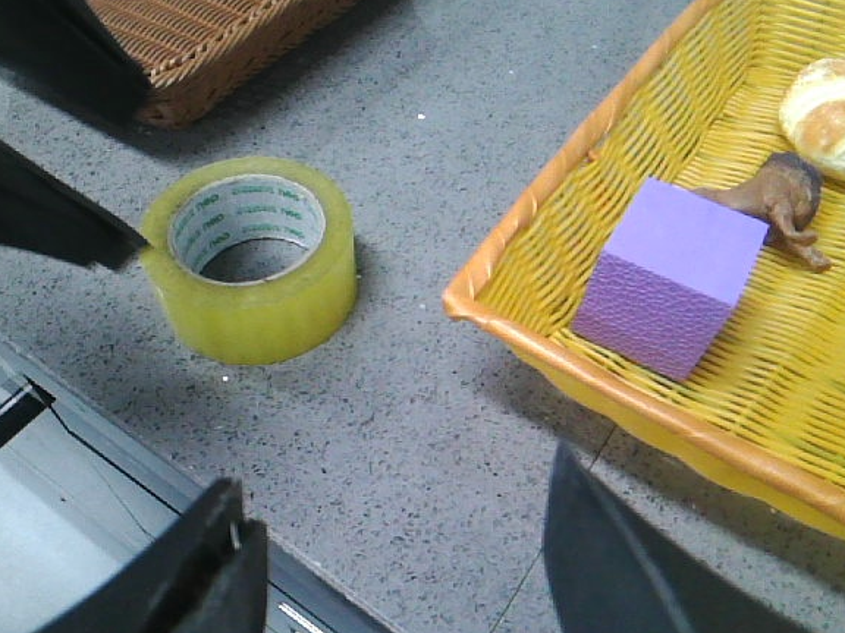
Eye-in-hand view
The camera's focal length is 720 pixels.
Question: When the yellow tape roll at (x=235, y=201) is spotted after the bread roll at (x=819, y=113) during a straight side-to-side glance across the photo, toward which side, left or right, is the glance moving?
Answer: left

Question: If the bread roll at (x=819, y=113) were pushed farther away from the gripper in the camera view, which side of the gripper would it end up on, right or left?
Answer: right

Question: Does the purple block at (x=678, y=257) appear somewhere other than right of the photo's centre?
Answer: no

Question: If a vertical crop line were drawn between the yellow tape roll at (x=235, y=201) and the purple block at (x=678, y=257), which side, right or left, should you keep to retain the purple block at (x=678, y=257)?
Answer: right

